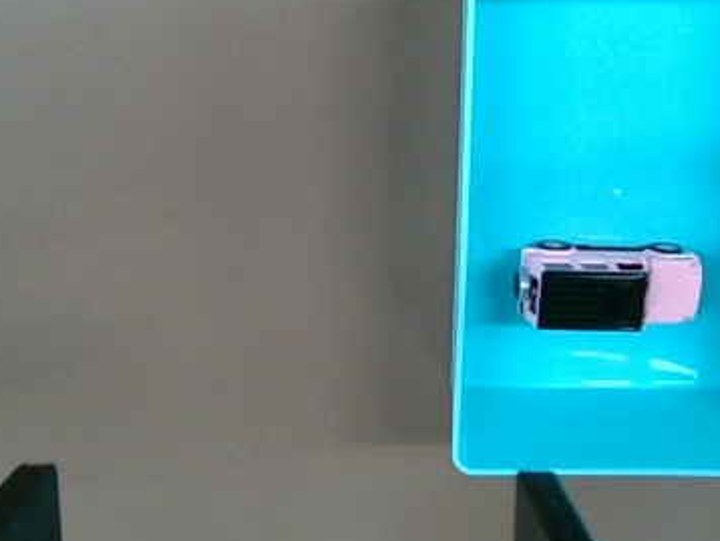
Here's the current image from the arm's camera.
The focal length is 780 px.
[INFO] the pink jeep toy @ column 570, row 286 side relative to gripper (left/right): Right.
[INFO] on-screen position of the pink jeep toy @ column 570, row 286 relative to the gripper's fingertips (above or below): Above.
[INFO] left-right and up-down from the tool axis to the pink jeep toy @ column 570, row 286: Right 6.4 in, down 1.4 in.
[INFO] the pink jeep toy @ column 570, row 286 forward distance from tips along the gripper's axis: 13.6 in.
